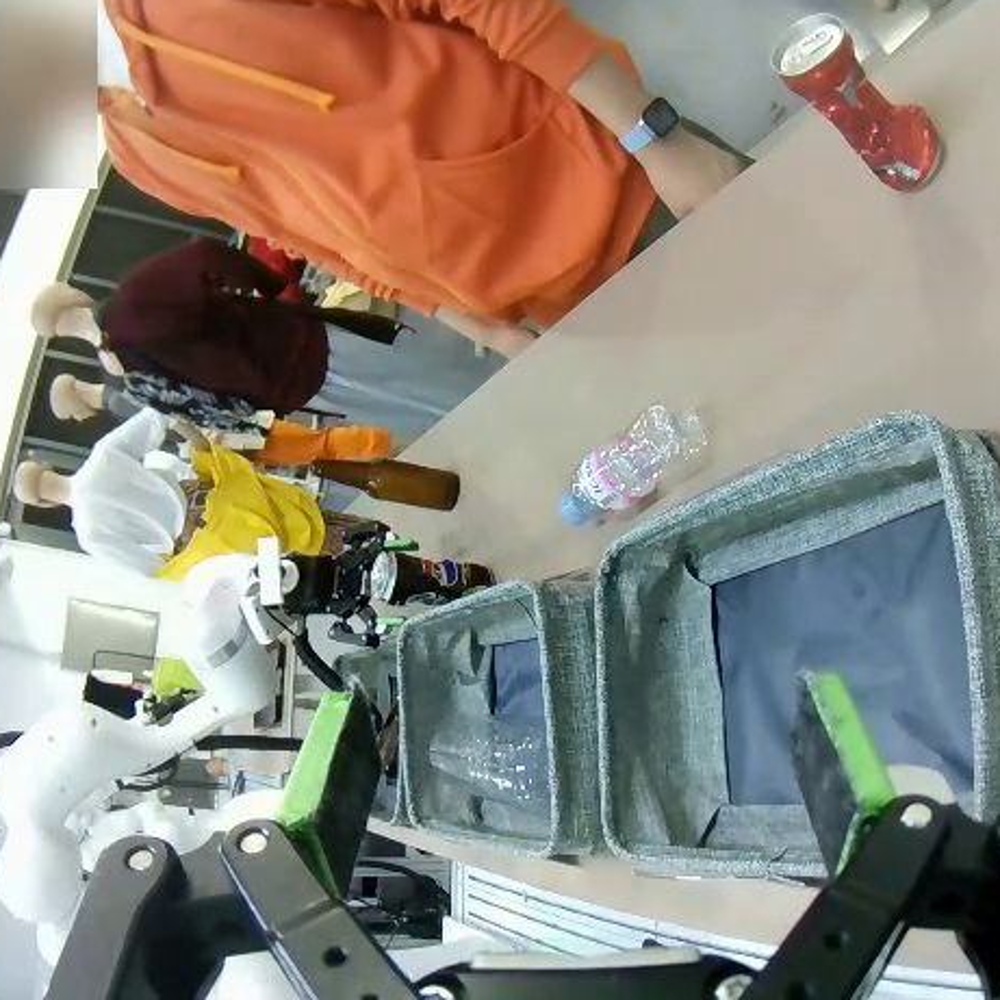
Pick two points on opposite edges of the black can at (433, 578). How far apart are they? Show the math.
Real size ≈ 13.9 cm
Opposite edges: (372, 578), (493, 578)
Apparent size = 493 − 372 = 121 px
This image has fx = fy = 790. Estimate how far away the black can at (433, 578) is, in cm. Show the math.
Depth = focal length × real size ÷ apparent size = 790 × 13.9 ÷ 121 = 90.8 cm
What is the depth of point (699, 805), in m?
0.517
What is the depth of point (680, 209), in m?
0.736
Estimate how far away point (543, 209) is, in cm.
77.4
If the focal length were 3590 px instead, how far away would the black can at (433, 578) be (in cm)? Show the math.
Depth = focal length × real size ÷ apparent size = 3590 × 13.9 ÷ 121 = 412.4 cm
